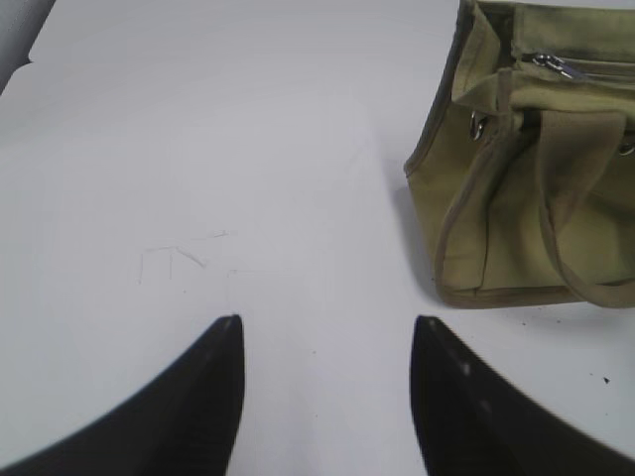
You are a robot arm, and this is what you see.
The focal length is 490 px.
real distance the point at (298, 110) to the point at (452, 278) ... 29.0 cm
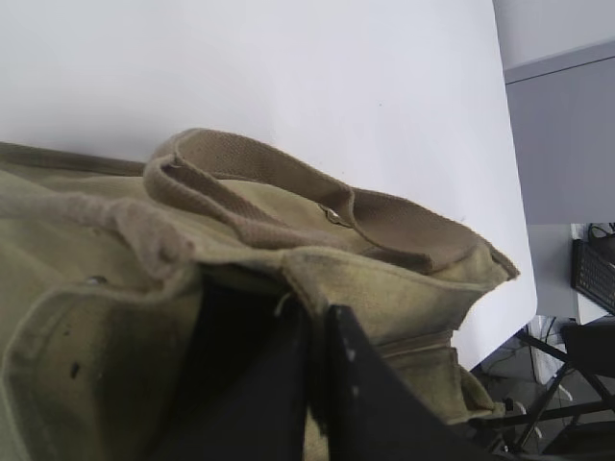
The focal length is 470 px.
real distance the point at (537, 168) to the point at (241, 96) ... 55.1 cm
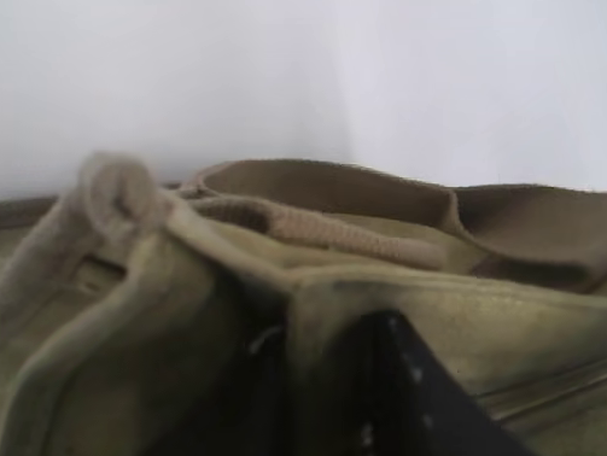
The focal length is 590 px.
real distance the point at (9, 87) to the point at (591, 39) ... 48.8 cm
